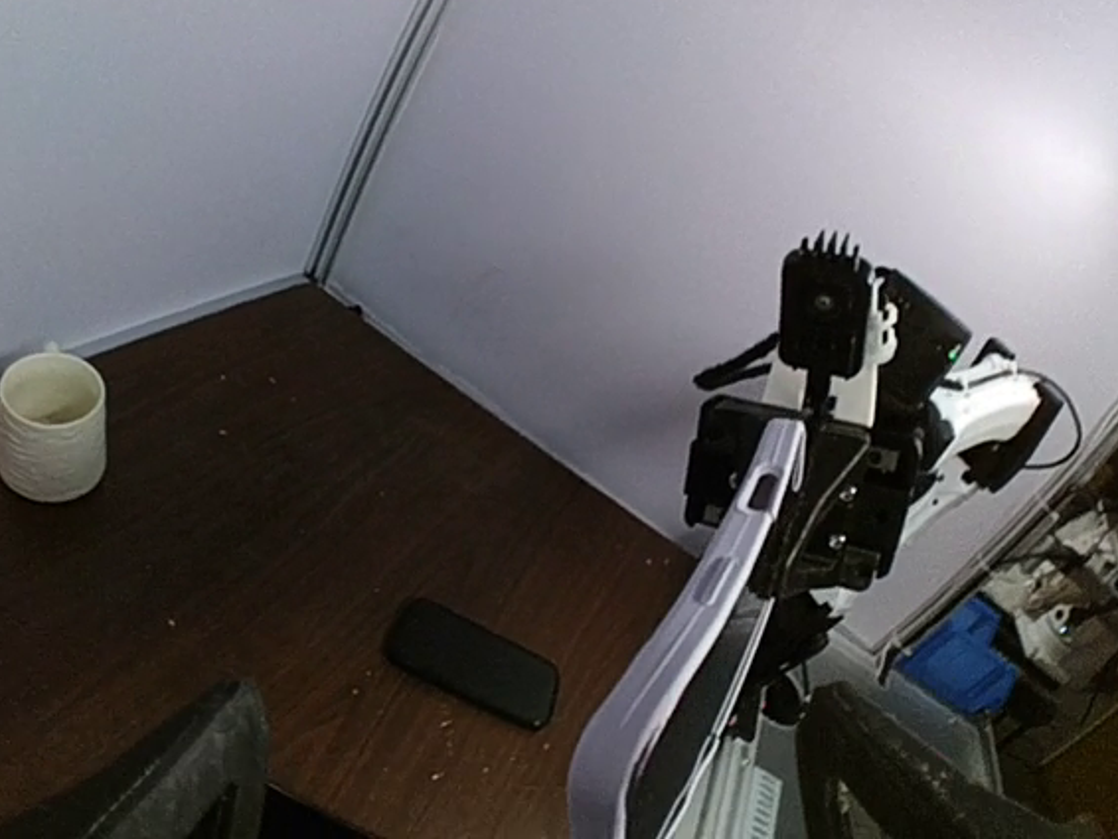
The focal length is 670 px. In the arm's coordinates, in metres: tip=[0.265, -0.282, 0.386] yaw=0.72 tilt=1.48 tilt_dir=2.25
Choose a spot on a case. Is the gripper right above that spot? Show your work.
Case: pixel (698, 650)
Where the gripper would land: below the image
Gap right in the image ≈ 0.035 m
Gap up in the image ≈ 0.025 m
Image right, in the arm's axes = (cos(yaw), sin(yaw)) = (cos(0.72), sin(0.72)) = (0.752, 0.659)
Image up, in the arm's axes = (-sin(yaw), cos(yaw)) = (-0.659, 0.752)
Move = gap right × image right + gap up × image up = 0.035 × (0.752, 0.659) + 0.025 × (-0.659, 0.752) = (0.010, 0.042) m
Target = tip + move = (0.265, -0.282) + (0.010, 0.042) = (0.275, -0.240) m
Length of the move = √(0.010² + 0.042²) = 0.043 m
Lined up (within 0.02 m)? 0.043 ≥ 0.02, so no
